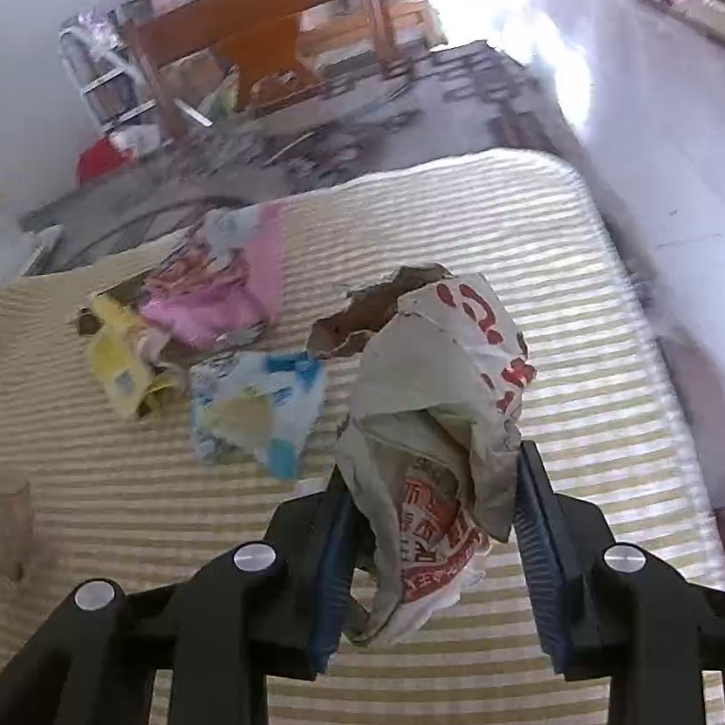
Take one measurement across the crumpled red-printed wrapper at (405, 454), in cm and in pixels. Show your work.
Physical span ≈ 3.8 cm
Edges: (336, 464), (520, 438)
Span in pixels = √((520 - 336)² + (464 - 438)²) = 186 px
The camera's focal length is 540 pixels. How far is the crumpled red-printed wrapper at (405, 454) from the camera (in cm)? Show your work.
Depth = focal length × physical span / span in pixels = 540 × 3.8 / 186 = 11.0 cm
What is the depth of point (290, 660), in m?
0.06
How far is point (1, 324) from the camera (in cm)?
44.6
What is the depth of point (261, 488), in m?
0.26
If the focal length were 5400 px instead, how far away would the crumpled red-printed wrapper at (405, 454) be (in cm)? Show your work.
Depth = focal length × physical span / span in pixels = 5400 × 3.8 / 186 = 110.3 cm
